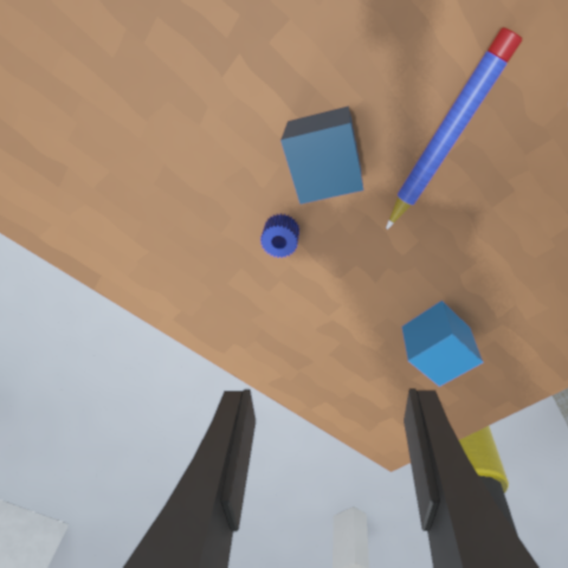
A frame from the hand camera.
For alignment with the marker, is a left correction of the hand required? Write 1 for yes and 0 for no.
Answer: 0
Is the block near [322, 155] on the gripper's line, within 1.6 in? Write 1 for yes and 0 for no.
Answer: 1
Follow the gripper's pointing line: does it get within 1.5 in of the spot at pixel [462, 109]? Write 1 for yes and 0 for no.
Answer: 0
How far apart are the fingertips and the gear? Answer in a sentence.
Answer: The straight-line distance between the gripper tips and the gear is 7.8 in.
